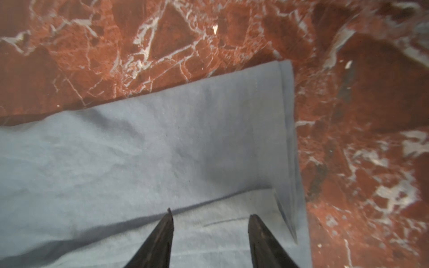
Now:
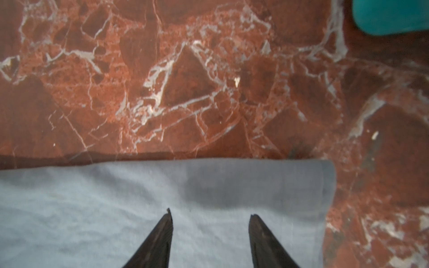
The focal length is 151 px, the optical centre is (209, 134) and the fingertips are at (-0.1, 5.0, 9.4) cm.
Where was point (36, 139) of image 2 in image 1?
[42, 102]
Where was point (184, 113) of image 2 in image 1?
[169, 64]
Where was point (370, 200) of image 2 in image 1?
[350, 129]
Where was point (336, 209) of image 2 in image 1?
[317, 142]
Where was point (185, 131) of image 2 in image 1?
[171, 80]
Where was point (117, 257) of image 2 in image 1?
[108, 196]
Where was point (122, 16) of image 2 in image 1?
out of view
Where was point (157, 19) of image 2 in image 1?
out of view
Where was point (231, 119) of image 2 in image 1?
[211, 64]
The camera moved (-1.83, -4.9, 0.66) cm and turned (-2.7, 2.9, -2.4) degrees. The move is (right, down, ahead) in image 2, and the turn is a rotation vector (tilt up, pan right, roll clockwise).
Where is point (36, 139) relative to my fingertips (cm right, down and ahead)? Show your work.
Same point in image 1: (42, 102)
Lens distortion: small
Corrected for the turn = (42, 102) rotated by (2.7, -2.9, 2.4) degrees = (23, 85)
Shift in y = 85 - 139 = -54 px
Pixels from centre = 85 - 134 = -49 px
Depth = (focal length * move down - pixels from centre * move ahead) / shift = (151 * (-4.9) - (-49) * 0.66) / (-54) = (-739.9 - (-32.34)) / (-54) = -707.56 / (-54) = 13.1 cm
Right of the camera = (x - centre x) * depth / focal length = (36 - 209) * 13.1 / 151 = -15.0 cm
Down from the camera = (y - centre y) * depth / focal length = (139 - 134) * 13.1 / 151 = 0.4 cm
Offset = (right, down, depth) - fingertips = (-15.0, 0.4, 13.1) - (-0.1, 5.0, 9.4) = (-14.9, -4.6, 3.7) cm
Between the fingers? no
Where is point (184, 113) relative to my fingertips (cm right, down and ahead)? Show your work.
Same point in image 1: (169, 64)
Lens distortion: small
Corrected for the turn = (169, 64) rotated by (2.7, -2.9, 2.4) degrees = (163, 52)
Shift in y = 52 - 113 = -61 px
Pixels from centre = 52 - 134 = -82 px
Depth = (focal length * move down - pixels from centre * move ahead) / shift = (151 * (-4.9) - (-82) * 0.66) / (-61) = (-739.9 - (-54.12)) / (-61) = -685.78 / (-61) = 11.2 cm
Right of the camera = (x - centre x) * depth / focal length = (184 - 209) * 11.2 / 151 = -1.9 cm
Down from the camera = (y - centre y) * depth / focal length = (113 - 134) * 11.2 / 151 = -1.6 cm
Offset = (right, down, depth) - fingertips = (-1.9, -1.6, 11.2) - (-0.1, 5.0, 9.4) = (-1.8, -6.6, 1.8) cm
Between the fingers? no
